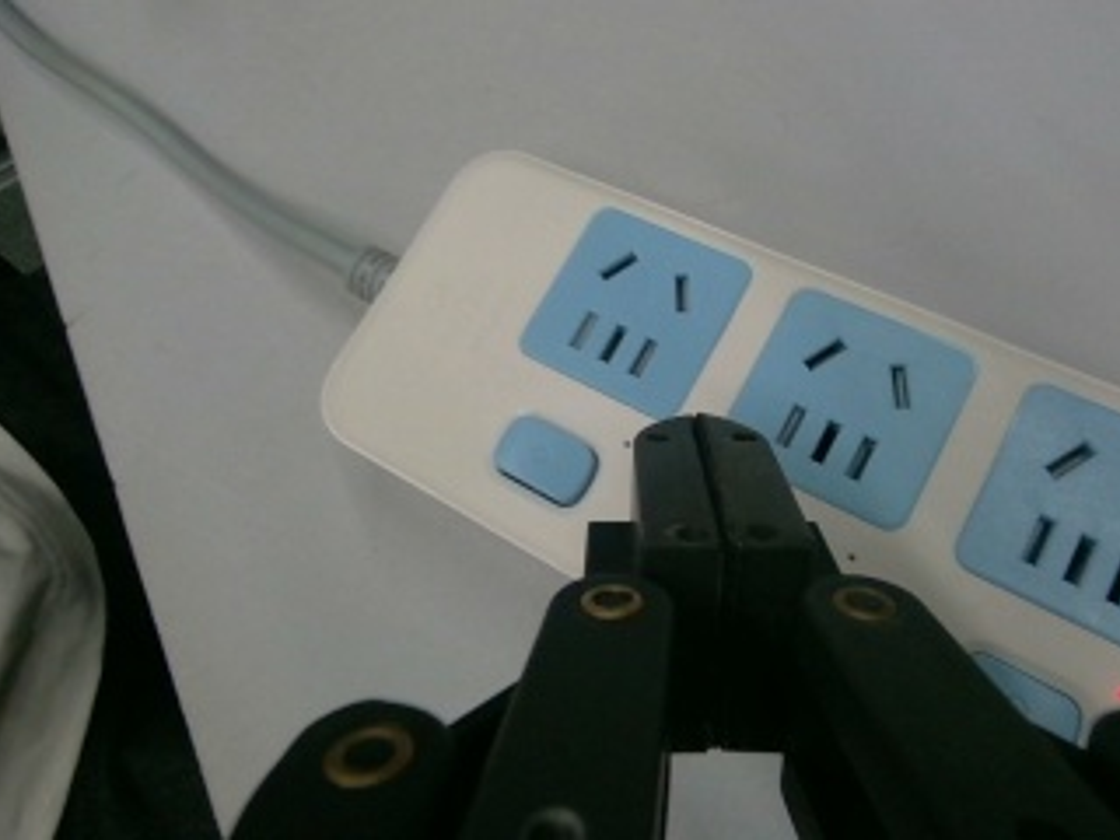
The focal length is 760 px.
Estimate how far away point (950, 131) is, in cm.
17.3
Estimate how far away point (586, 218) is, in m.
0.150
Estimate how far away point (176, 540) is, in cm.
18.1
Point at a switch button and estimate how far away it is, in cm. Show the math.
Location: (547, 460)
Edge pixels: (503, 434), (591, 484)
Size in pixels = √((591 − 503)² + (484 − 434)²) = 101 px
True size ≈ 1.9 cm
Distance from the camera = focal length × true size / size in pixels = 760 × 1.9 / 101 = 14.3 cm
